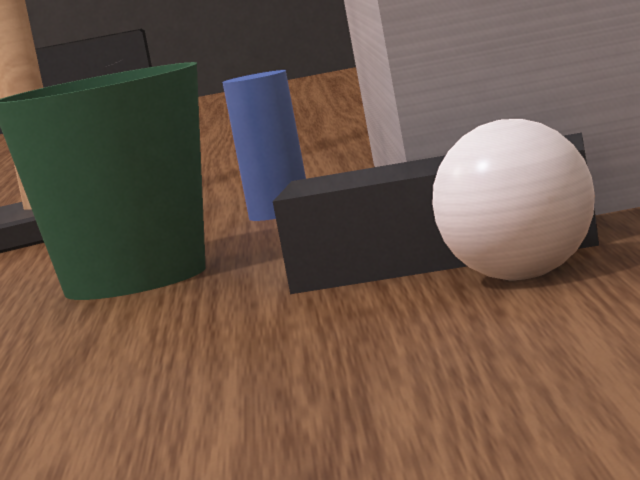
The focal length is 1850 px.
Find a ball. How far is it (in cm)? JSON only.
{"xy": [513, 199], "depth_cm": 62.5}
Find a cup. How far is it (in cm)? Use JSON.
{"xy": [113, 177], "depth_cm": 76.1}
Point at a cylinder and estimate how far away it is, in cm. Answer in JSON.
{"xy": [264, 138], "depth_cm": 90.8}
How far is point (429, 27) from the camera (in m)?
0.743
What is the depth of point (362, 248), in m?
0.703
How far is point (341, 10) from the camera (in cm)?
406.0
